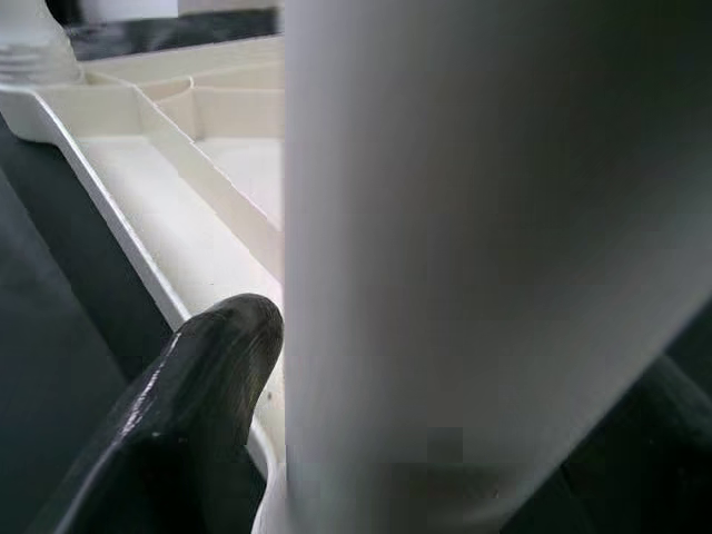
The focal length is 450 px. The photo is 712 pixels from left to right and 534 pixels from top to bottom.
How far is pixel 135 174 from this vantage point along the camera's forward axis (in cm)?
25.7

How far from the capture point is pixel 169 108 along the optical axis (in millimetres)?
285

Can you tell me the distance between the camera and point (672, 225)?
0.184 ft

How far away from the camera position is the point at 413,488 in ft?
0.211

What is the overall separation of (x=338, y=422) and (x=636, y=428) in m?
0.042

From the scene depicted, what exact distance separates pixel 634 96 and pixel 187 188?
0.234 metres

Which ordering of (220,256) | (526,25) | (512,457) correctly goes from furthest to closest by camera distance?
1. (220,256)
2. (512,457)
3. (526,25)

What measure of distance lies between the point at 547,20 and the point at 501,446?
5.2 centimetres

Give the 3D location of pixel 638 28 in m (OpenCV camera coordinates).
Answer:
(0.025, -0.021, 0.040)

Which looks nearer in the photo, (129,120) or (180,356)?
(180,356)

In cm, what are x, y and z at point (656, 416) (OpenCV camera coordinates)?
(4.2, 2.2, 6.2)

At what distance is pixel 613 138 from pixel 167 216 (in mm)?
213

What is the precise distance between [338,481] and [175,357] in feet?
0.101

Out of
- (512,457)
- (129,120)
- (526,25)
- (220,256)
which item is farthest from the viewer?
(129,120)

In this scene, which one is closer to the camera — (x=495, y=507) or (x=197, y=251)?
(x=495, y=507)

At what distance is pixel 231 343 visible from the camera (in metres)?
0.071

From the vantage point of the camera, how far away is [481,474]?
0.064 meters

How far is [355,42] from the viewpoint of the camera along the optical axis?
45 mm

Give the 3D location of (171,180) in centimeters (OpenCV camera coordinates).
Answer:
(-10.2, -4.4, 25.1)

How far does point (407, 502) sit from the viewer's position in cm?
6.6

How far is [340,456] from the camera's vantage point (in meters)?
0.066

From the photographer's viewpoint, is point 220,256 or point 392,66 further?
point 220,256
